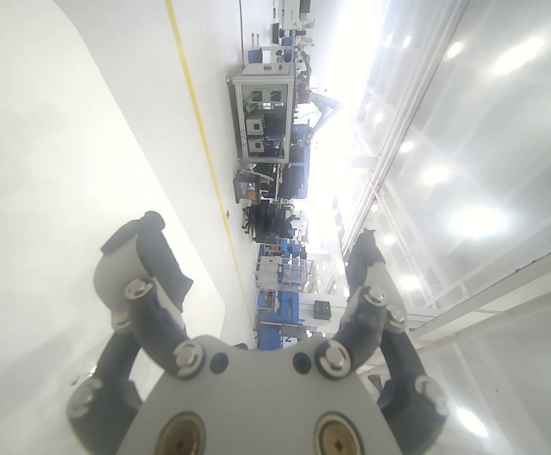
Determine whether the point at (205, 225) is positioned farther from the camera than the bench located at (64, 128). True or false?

True.

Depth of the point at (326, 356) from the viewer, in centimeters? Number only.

6.3

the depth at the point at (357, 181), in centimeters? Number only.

651.6

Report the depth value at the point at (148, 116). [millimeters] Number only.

1225

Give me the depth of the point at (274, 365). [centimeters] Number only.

6.3

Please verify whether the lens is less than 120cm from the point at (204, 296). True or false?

True.

